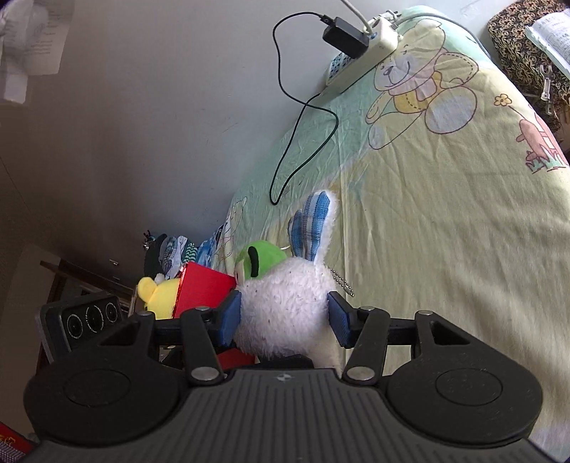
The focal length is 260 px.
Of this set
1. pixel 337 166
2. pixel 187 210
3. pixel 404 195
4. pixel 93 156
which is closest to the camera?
pixel 404 195

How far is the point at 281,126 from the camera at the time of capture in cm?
62.8

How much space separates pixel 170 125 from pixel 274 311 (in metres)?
0.692

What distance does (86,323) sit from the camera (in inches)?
5.92

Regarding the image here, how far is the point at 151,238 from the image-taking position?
3.942 feet

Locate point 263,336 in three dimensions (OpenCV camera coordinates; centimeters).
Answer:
(-1.2, 5.3, 12.7)

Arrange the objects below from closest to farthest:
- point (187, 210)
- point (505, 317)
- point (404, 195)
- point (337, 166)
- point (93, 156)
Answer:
1. point (505, 317)
2. point (404, 195)
3. point (337, 166)
4. point (93, 156)
5. point (187, 210)

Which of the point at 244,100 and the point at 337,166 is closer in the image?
the point at 337,166

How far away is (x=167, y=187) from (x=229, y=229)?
349mm

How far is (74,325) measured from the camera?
0.136 meters

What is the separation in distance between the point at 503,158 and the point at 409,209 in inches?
3.87

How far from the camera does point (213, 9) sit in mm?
368

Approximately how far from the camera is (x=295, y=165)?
1.647ft

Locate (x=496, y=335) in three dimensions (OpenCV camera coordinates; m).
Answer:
(0.126, 0.063, 0.114)

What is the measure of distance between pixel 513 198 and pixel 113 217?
144.5 cm

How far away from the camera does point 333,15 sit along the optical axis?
1.208ft

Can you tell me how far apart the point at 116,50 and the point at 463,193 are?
72.5 cm

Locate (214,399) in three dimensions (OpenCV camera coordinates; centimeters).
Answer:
(-1.5, 3.6, 4.7)

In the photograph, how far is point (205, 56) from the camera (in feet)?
1.531

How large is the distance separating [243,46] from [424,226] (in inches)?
19.42

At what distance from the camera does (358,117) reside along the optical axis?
1.170 feet

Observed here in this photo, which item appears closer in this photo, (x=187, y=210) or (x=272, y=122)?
(x=272, y=122)

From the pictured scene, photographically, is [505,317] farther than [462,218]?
No
